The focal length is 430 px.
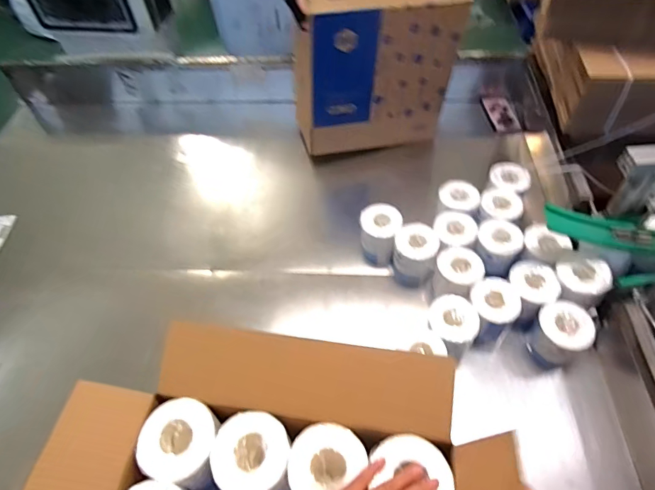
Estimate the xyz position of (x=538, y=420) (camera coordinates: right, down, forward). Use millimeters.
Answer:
(425, 354, 859)

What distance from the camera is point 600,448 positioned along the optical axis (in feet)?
2.726

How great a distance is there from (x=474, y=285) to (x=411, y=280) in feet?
0.574

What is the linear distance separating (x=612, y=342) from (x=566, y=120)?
1.733ft

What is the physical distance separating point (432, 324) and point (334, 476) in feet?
1.406

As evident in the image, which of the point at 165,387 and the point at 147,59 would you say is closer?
the point at 165,387

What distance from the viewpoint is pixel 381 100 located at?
1.222m

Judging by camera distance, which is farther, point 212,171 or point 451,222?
point 212,171

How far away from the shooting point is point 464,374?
3.113ft

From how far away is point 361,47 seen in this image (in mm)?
1081

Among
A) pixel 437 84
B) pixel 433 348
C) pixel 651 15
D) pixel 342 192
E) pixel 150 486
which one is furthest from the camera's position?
pixel 342 192

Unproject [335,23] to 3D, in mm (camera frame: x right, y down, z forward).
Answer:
(19, -528, 1015)

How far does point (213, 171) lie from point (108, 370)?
72.7 centimetres

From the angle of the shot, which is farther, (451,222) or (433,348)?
(451,222)

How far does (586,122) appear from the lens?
1016mm

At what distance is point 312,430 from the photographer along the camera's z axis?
1.798 feet

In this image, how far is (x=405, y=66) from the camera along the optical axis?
3.773ft

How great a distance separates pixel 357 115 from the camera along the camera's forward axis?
4.081 ft

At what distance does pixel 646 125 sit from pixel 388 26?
2.153ft

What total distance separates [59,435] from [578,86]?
1161mm

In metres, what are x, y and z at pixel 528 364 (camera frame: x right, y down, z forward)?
(0.439, 0.261, 0.931)

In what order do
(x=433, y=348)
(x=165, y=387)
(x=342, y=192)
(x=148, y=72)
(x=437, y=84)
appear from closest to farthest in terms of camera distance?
(x=165, y=387)
(x=433, y=348)
(x=437, y=84)
(x=342, y=192)
(x=148, y=72)

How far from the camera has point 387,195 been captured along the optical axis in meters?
1.373
